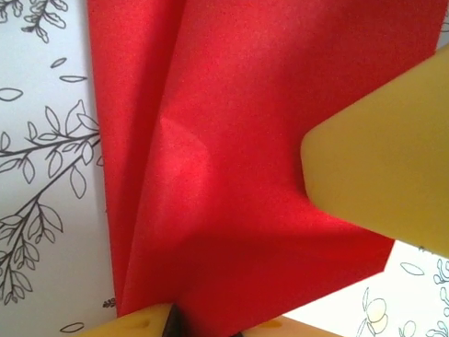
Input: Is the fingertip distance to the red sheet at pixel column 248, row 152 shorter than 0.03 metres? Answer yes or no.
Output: No
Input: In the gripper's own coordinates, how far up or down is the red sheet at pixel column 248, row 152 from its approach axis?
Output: Up: 0.042 metres
